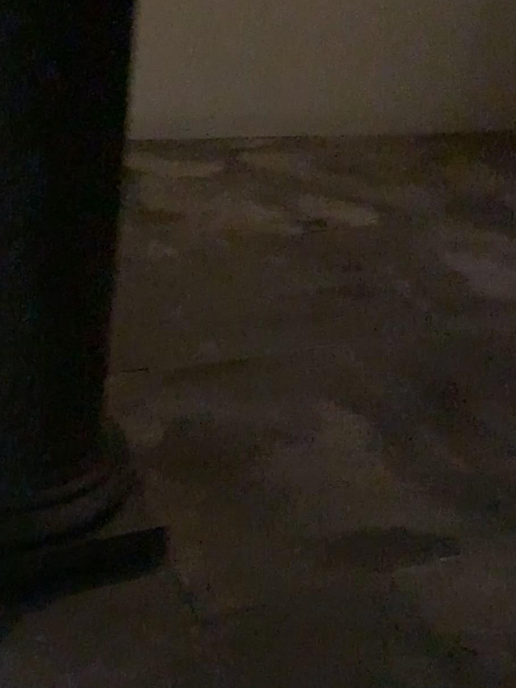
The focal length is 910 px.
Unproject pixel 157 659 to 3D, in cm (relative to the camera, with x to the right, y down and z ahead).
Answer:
(-21, 64, 182)

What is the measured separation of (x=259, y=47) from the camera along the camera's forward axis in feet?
15.7

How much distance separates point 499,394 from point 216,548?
50.3 inches

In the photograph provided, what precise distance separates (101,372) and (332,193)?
8.61ft

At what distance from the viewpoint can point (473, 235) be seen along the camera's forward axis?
4.26m

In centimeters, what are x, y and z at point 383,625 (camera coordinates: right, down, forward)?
(28, 62, 200)

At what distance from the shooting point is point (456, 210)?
4523 mm

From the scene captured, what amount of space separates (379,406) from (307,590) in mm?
879

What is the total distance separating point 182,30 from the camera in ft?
14.9

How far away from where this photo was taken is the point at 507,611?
6.91 ft

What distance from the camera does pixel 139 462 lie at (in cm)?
236

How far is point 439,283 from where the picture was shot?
3.73m

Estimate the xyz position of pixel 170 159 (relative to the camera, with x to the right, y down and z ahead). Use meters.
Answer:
(-0.44, -0.93, 4.58)

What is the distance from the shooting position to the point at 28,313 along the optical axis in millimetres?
1689

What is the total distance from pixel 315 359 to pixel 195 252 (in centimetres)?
84

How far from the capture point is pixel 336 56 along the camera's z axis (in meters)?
5.04

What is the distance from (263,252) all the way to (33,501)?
79.7 inches

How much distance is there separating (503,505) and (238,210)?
205 cm
